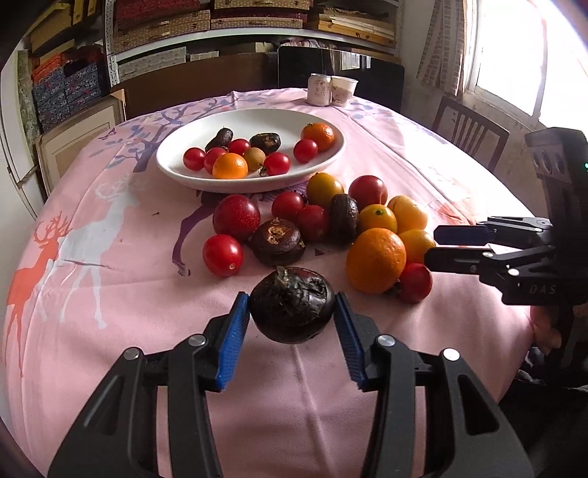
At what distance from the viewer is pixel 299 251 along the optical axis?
17.3 centimetres

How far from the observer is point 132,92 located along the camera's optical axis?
78.0 centimetres

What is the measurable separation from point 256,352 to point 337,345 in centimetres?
5.2

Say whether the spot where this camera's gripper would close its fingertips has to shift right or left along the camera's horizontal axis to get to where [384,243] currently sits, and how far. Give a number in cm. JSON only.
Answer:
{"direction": "right", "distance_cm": 6.2}

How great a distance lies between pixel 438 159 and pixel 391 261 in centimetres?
35.1

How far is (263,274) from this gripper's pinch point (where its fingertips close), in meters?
0.046

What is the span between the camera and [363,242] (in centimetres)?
14.8

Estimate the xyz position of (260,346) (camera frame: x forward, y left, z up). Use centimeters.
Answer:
(13.1, 2.0, -6.6)

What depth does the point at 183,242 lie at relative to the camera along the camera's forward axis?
0.622ft

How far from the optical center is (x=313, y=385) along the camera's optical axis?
0.114 m

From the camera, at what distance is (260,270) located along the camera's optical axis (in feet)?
0.568

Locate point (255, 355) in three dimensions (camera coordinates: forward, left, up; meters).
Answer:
(0.127, 0.022, -0.070)

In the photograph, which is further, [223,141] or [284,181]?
[223,141]

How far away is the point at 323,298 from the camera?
109 millimetres

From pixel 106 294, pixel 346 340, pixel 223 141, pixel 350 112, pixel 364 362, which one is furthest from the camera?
pixel 350 112

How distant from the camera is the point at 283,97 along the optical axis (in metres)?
0.571

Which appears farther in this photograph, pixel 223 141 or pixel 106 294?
pixel 223 141

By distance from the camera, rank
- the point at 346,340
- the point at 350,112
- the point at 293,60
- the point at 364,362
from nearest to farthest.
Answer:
the point at 364,362 < the point at 346,340 < the point at 350,112 < the point at 293,60

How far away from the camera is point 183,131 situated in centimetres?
29.9

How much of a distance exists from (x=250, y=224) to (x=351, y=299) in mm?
98

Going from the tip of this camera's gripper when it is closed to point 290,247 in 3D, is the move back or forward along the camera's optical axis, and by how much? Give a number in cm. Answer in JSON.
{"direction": "forward", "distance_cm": 3.7}

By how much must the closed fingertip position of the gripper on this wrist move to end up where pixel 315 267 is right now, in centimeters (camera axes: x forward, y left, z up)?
(4.7, -1.9, 1.5)

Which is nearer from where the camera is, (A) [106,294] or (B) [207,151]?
(A) [106,294]

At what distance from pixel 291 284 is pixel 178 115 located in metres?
0.587

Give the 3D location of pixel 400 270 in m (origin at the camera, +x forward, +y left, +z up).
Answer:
(0.141, -0.075, -0.019)

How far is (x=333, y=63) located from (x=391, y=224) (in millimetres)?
1360

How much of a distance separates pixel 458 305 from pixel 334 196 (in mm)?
144
